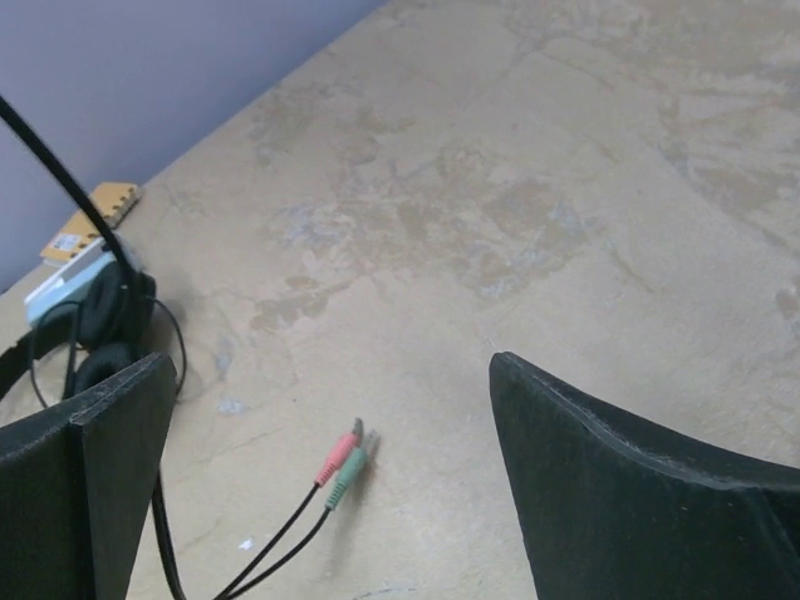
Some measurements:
(1) What's the lateral misalignment of the round padded earcup seen at [109, 358] relative to the jaws? Tell me briefly.
Solution: Just about 5.8 inches to the left.
(2) what is distance of the round padded earcup seen at [109, 358] to the camera
Tell me briefly.
Solution: Depth: 14.0 inches.
